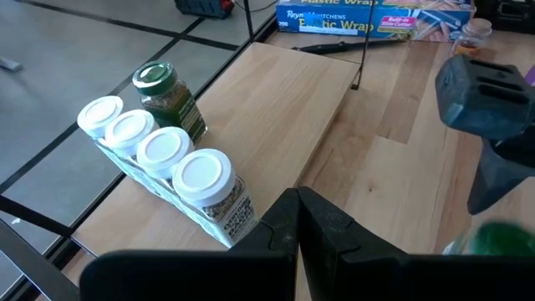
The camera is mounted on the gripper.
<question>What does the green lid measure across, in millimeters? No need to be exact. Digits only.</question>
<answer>43</answer>
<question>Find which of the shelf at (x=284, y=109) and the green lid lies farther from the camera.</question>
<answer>shelf</answer>
